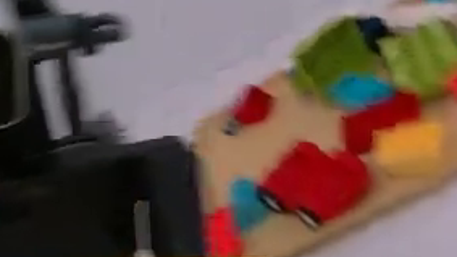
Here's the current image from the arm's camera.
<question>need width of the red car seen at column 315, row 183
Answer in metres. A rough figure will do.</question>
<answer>Looks like 0.06 m.</answer>
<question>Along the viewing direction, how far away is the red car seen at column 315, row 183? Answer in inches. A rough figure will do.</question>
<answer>Somewhere near 19 in.</answer>
